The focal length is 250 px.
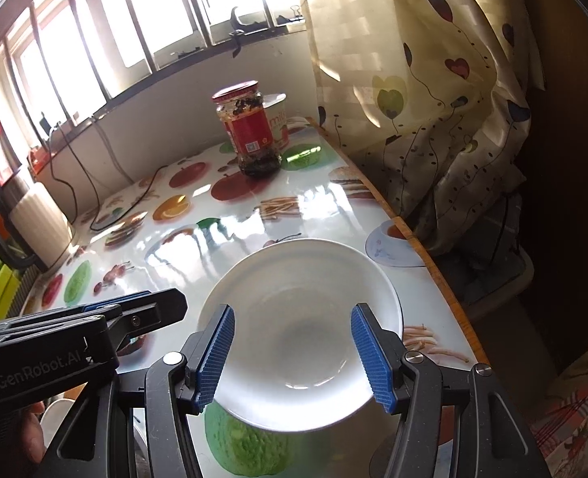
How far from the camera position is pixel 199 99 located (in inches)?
18.23

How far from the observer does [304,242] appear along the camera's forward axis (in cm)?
15.4

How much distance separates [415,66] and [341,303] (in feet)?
1.368

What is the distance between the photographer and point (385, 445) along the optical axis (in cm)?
10.4

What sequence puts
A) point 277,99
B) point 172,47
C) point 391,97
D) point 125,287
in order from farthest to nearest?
point 172,47 → point 277,99 → point 391,97 → point 125,287

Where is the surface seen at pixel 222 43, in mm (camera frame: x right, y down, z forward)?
(-150, -418, 393)

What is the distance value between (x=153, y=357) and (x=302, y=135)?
0.415 metres

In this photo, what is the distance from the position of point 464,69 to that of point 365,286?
0.465m

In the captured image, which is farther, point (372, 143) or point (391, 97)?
point (372, 143)

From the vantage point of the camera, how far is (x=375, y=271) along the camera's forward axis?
0.435 ft

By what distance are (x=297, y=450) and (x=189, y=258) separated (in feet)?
0.733

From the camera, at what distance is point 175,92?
0.439m

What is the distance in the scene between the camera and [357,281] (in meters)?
0.141

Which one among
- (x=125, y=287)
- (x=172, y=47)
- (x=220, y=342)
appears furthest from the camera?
(x=172, y=47)

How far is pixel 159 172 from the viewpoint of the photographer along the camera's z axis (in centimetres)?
51.2

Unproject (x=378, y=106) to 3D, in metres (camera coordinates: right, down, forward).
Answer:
(0.138, -0.217, 0.351)

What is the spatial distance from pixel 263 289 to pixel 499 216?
1.734 feet

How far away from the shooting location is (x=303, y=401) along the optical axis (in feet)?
0.381

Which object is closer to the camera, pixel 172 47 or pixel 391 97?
pixel 391 97

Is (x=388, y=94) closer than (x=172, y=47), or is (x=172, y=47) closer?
(x=388, y=94)

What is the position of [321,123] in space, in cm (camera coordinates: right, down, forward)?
(5.6, -23.1, 46.0)

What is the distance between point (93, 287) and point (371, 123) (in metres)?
0.522

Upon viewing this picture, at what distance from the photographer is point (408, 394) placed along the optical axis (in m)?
0.060
